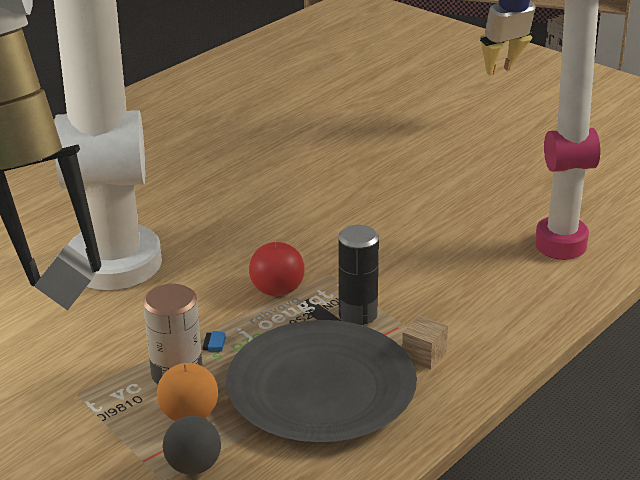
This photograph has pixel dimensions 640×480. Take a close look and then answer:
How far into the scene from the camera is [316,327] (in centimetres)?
160.8

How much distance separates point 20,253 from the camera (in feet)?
4.01

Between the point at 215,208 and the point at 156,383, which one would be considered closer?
the point at 156,383

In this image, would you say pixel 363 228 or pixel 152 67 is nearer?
pixel 363 228

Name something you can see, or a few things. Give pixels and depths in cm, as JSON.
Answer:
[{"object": "can", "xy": [171, 328], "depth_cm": 147.4}, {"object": "plug", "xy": [214, 341], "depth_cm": 159.7}]

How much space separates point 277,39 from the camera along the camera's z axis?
244.0 cm

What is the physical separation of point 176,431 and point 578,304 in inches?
24.12

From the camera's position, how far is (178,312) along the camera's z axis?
57.74 inches

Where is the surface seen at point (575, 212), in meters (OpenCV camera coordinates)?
(0.366, -0.039, 1.739)

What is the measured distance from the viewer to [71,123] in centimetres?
162.1

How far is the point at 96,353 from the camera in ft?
5.23

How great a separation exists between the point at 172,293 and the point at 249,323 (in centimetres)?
17.9

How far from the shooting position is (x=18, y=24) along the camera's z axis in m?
1.15

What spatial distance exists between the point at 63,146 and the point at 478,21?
3.34 m

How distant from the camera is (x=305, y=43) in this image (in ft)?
7.95

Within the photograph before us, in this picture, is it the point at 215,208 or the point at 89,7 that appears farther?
the point at 215,208

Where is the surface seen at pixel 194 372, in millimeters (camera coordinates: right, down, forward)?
(-150, 159, 1453)

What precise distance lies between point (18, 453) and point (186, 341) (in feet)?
0.78
